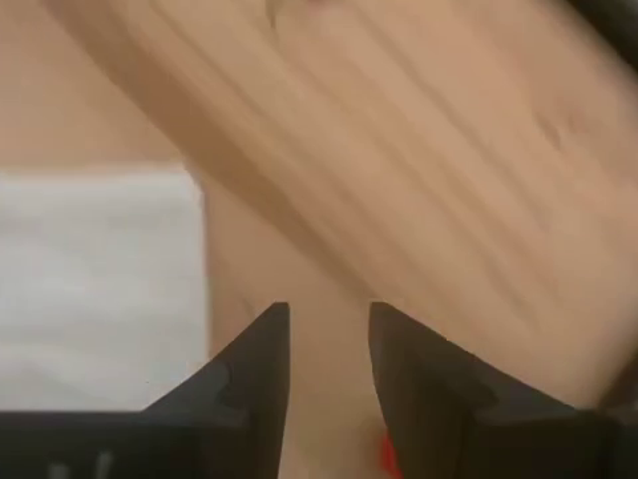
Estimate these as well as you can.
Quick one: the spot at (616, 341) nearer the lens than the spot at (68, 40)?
No.

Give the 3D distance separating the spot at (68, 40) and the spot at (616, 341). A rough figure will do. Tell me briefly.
Around 373 millimetres, point to point.

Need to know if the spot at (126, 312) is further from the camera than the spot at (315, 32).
No.

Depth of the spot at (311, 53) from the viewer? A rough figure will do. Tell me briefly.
That's 263 millimetres.

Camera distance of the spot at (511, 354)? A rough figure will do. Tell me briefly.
Roughly 261 millimetres.

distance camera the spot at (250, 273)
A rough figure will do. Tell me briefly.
The spot at (250, 273) sits about 233 millimetres away.

